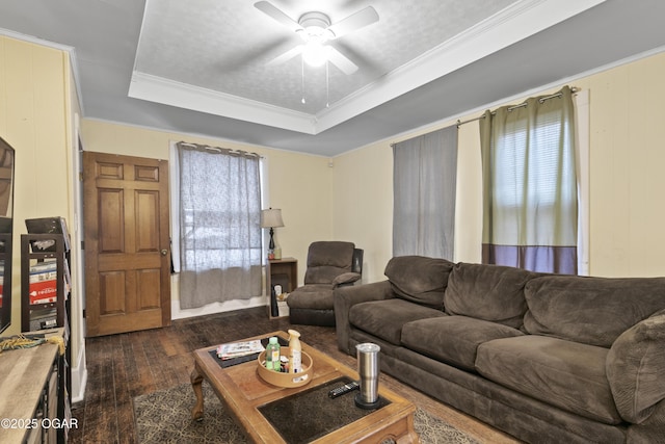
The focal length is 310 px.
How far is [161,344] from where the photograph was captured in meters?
3.30

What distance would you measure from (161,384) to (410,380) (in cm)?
192

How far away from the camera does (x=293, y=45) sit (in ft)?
8.59

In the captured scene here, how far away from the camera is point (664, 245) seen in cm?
226

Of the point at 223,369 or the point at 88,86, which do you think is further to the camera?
the point at 88,86

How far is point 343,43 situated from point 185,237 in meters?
3.09

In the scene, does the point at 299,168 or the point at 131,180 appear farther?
the point at 299,168

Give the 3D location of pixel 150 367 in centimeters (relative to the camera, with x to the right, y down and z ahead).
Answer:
(-160, 127, 276)

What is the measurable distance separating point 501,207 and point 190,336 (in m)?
3.61

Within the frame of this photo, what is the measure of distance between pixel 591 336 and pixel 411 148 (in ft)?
9.04

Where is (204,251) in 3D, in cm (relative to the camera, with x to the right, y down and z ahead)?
(-176, 40, 431)

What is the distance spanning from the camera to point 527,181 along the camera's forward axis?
2.94 meters

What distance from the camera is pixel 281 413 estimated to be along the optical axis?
1352mm

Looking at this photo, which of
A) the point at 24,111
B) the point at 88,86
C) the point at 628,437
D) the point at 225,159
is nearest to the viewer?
the point at 628,437

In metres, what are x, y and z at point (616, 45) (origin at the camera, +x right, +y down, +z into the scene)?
(2.01, -1.25, 2.22)

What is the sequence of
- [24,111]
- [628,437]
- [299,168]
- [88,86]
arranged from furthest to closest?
[299,168] → [88,86] → [24,111] → [628,437]

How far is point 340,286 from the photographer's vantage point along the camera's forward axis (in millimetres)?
3680

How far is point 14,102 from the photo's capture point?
81.6 inches

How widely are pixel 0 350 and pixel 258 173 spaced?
3.62 meters

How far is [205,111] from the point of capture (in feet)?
11.1

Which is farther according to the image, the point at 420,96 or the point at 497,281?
the point at 420,96

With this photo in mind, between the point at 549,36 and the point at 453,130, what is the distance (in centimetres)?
150

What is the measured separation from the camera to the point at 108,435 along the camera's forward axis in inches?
73.7
